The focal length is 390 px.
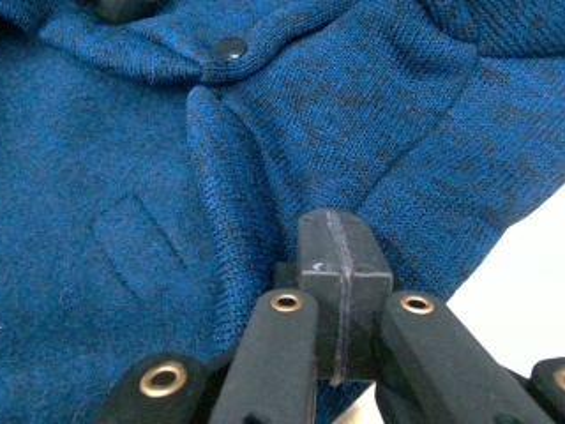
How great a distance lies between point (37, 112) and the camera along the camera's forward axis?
0.149 meters

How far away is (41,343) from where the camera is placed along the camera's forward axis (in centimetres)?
11.5

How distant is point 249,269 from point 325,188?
0.094 feet

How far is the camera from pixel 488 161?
105 mm

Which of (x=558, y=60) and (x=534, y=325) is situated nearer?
(x=534, y=325)

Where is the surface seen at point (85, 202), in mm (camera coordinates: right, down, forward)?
(-64, -3, 125)

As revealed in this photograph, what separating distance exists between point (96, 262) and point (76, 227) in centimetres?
2.3

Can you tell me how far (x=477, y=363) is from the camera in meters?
0.055

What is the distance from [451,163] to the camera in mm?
99

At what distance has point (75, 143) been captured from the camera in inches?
5.59

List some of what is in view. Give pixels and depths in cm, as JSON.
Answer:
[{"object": "cloth", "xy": [50, 177], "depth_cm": 13.5}]

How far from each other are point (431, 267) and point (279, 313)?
4.3 centimetres

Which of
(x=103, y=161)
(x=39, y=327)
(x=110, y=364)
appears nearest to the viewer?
(x=110, y=364)

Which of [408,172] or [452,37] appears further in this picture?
[452,37]

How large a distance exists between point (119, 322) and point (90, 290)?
0.065 ft

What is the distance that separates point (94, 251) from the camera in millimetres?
106

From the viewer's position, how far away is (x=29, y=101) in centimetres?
15.2

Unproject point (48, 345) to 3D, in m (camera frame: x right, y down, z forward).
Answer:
(-0.070, 0.040, 0.116)
